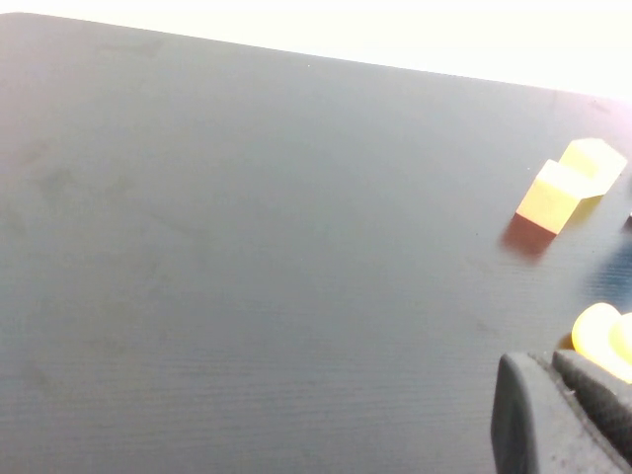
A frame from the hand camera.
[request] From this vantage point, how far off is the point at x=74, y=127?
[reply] From the viewpoint of this photo, the point at x=74, y=127 is 44.9 cm away.
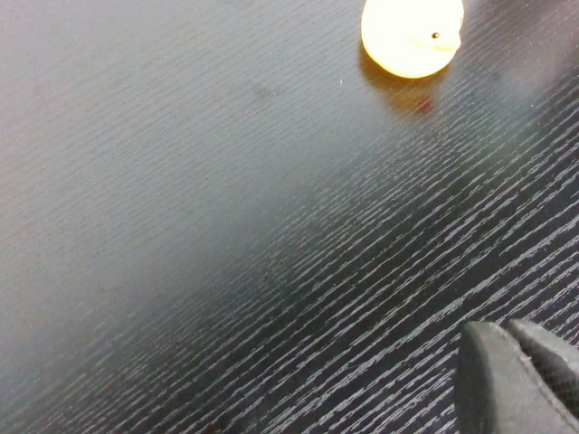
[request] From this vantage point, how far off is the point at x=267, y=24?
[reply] From the viewpoint of this photo, the point at x=267, y=24 is 29.9 cm away.
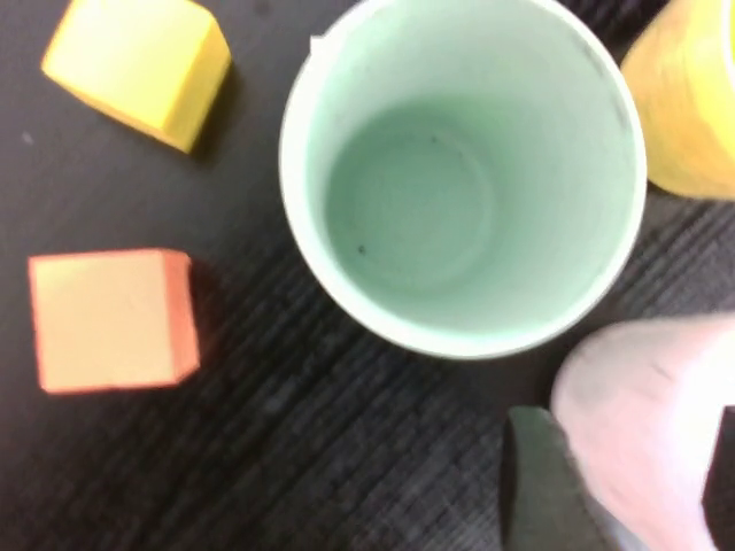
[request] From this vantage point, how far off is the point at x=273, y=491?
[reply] From the viewpoint of this photo, the point at x=273, y=491 is 23.6 cm away.
